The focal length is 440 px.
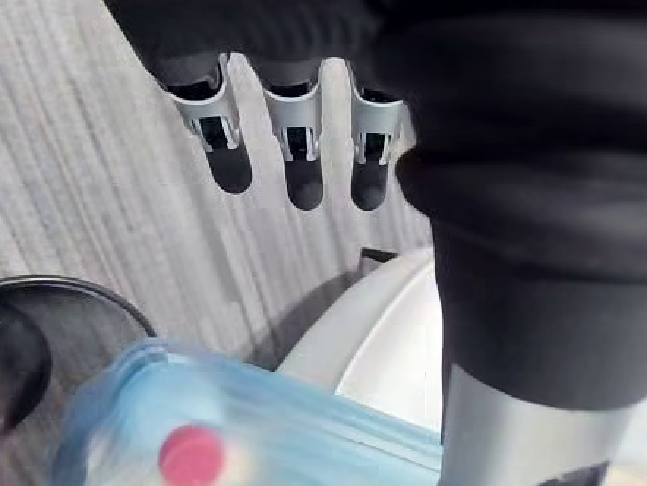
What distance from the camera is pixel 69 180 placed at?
2.159ft

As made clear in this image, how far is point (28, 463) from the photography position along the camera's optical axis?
57.4cm

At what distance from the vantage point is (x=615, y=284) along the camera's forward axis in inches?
2.16

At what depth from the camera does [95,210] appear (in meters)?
0.682

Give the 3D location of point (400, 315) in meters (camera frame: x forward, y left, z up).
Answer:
(0.669, -0.120, -0.112)

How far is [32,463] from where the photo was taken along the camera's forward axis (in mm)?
576

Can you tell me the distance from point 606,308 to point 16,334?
0.669 m

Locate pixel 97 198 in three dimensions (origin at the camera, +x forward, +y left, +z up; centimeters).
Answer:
(68.5, 30.8, 6.0)

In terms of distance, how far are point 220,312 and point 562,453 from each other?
797 mm

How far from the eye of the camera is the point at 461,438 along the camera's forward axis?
0.071 meters

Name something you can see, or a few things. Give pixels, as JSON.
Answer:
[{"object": "bag", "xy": [202, 482]}]

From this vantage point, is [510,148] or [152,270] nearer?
[510,148]

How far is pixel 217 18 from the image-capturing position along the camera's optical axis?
0.226ft

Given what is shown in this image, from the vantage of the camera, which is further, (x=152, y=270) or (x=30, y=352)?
(x=152, y=270)

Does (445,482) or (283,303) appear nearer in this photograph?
(445,482)

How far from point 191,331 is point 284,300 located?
216 millimetres

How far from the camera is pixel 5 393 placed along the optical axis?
1.916ft

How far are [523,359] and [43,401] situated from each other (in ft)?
2.238
